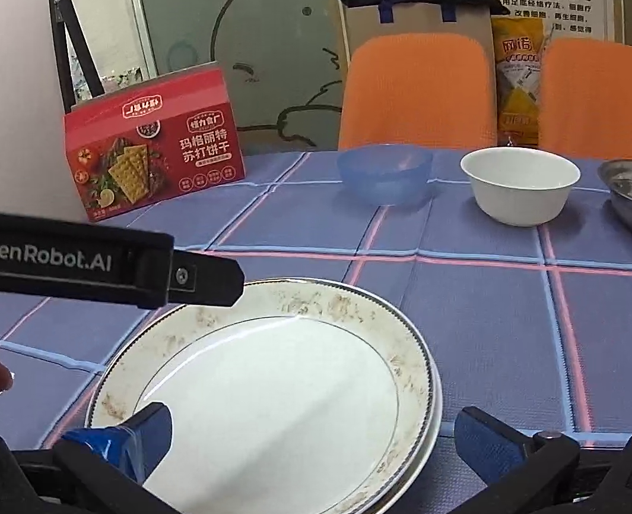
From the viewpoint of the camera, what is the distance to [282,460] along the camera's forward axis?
0.191 meters

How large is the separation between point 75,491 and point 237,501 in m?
0.121

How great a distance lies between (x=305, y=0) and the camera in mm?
1362

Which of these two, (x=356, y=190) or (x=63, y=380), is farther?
(x=356, y=190)

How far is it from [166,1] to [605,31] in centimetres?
158.6

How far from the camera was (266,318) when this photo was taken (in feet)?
0.876

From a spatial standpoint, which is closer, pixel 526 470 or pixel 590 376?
pixel 526 470

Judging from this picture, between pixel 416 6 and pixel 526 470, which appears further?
pixel 416 6

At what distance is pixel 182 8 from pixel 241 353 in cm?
169.7

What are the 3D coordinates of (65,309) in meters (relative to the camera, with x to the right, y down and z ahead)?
(-0.233, 0.044, 0.363)

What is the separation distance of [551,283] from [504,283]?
0.038 meters

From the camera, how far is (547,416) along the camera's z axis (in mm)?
196

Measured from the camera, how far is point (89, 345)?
310 millimetres

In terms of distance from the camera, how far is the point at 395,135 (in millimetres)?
966

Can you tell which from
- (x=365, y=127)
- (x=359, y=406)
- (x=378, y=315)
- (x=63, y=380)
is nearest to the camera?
(x=359, y=406)

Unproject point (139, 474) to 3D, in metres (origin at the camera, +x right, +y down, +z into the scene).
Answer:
(-0.047, 0.056, 0.099)

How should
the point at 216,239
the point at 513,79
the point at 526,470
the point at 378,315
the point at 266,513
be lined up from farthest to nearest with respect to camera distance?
1. the point at 513,79
2. the point at 216,239
3. the point at 378,315
4. the point at 266,513
5. the point at 526,470

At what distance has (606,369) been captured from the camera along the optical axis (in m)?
0.213

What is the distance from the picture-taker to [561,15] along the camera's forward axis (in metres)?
1.068

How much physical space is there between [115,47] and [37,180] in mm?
1356

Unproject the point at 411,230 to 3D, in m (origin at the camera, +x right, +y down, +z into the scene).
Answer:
(0.085, -0.025, 0.389)

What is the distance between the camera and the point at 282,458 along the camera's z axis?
0.192 metres

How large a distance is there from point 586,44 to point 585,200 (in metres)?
0.660
